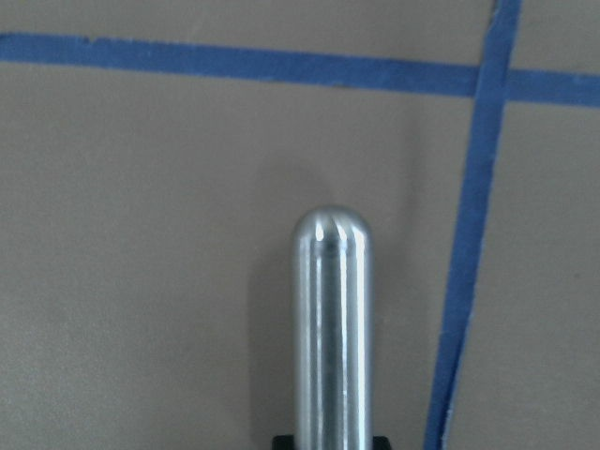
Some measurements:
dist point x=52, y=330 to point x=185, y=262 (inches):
2.4
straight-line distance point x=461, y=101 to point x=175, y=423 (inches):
6.4
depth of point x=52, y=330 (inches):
6.8
